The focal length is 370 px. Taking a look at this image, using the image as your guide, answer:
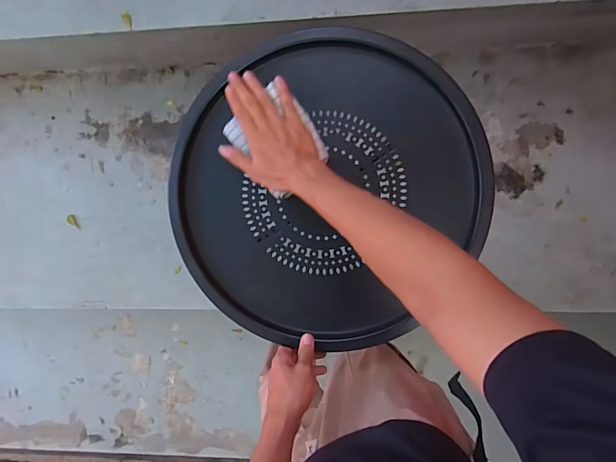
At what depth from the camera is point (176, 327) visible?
136.1 centimetres

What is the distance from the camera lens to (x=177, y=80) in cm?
101.8

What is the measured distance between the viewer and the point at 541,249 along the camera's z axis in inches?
40.05

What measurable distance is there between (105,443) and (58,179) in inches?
40.09

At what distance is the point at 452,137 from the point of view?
1.728ft

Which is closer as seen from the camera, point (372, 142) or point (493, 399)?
point (493, 399)

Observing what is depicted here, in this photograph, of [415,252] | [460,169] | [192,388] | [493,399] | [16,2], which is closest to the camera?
[493,399]

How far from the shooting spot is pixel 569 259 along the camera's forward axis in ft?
3.332

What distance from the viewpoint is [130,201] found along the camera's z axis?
41.20 inches

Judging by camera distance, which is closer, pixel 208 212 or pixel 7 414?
pixel 208 212

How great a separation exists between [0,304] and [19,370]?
1.627 ft

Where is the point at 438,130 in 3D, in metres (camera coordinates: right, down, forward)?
(0.182, -0.141, 0.534)

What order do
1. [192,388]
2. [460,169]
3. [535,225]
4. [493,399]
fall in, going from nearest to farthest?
[493,399] < [460,169] < [535,225] < [192,388]

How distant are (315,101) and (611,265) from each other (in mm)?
934

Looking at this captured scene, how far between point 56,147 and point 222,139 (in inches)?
31.28

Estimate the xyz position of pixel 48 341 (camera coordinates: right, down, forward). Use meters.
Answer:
(-0.997, 0.423, 1.390)

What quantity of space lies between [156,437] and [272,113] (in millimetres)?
1373

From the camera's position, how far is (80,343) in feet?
4.570

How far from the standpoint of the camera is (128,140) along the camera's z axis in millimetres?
1034

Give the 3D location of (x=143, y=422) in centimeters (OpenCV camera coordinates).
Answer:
(-62.1, 72.1, 138.3)

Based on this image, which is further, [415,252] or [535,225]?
[535,225]

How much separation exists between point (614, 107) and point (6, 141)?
1657mm

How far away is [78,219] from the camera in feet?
3.457
